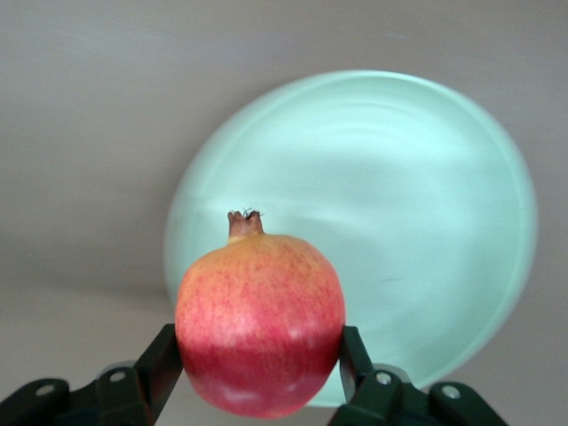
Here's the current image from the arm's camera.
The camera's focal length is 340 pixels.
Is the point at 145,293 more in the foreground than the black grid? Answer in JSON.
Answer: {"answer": null}
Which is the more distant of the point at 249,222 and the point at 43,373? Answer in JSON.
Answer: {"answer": "point at 43,373"}
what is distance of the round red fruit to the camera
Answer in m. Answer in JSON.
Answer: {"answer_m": 0.126}
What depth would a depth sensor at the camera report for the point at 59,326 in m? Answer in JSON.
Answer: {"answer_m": 0.239}
